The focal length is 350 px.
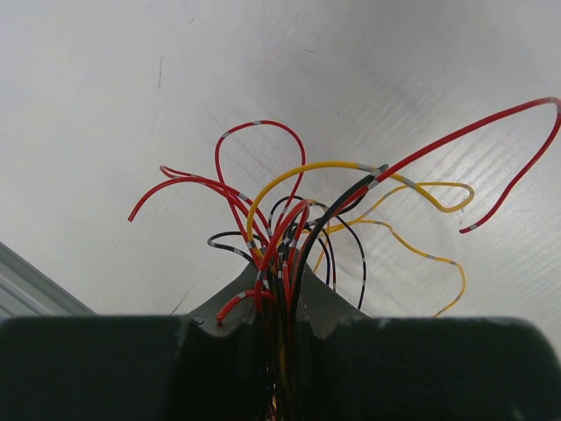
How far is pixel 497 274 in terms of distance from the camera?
195 mm

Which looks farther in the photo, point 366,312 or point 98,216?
point 98,216

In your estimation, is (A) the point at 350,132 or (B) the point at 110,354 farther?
(A) the point at 350,132

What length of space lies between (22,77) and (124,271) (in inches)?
5.99

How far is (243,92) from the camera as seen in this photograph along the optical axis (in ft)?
0.627

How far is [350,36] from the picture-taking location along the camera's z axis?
16.7 cm

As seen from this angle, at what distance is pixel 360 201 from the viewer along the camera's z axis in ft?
0.648

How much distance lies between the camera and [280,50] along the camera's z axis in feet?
0.583

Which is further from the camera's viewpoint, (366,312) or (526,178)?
(366,312)

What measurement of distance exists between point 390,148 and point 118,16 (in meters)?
0.170

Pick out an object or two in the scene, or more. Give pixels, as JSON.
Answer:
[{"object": "wires", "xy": [323, 165]}]

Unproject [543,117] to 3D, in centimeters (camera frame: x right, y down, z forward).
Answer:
(12.2, -4.6, 15.9)

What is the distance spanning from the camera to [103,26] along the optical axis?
198 mm

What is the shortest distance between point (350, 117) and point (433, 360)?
16.6 centimetres

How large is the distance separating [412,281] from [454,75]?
0.118m

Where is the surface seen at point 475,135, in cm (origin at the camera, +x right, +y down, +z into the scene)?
(9.6, -4.0, 17.0)

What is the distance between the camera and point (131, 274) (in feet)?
0.900

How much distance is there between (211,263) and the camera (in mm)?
247
